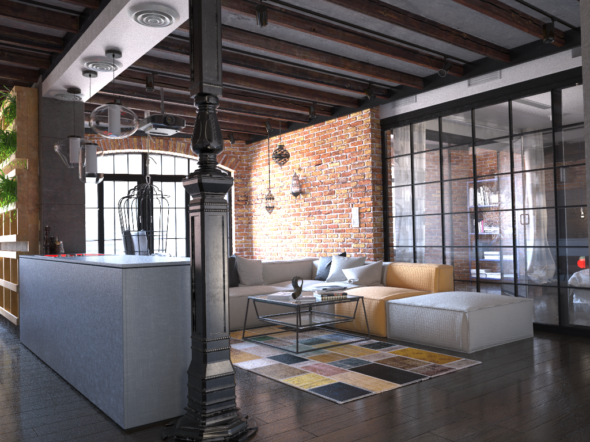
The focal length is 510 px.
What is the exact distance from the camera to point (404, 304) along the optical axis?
4596 millimetres

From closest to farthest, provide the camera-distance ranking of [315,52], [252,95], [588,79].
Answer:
[588,79]
[315,52]
[252,95]

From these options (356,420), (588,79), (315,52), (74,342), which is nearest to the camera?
(588,79)

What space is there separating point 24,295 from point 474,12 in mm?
4623

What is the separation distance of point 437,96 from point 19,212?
464 cm

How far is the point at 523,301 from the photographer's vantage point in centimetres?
461

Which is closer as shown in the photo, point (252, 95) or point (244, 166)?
point (252, 95)

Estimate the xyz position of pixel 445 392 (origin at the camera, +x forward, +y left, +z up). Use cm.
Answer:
(308, -91, -102)

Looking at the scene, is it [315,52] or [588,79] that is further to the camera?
[315,52]

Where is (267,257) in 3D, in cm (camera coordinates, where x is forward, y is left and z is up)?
(832, 45, -54)

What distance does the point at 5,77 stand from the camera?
5071 millimetres

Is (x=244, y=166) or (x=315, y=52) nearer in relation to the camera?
(x=315, y=52)

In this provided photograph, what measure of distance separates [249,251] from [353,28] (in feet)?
16.7

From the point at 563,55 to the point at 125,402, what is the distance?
4.68 metres

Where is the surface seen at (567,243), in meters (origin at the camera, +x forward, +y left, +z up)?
(4.74, -2.53, -0.17)

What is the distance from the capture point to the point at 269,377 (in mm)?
3484

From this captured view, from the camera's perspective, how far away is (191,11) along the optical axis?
2615 millimetres

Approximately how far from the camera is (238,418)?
2531 mm

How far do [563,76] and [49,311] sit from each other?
489cm

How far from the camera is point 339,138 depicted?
694 centimetres

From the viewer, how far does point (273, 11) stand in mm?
3877

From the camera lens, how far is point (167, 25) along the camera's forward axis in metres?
3.42

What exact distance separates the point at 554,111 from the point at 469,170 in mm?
1029
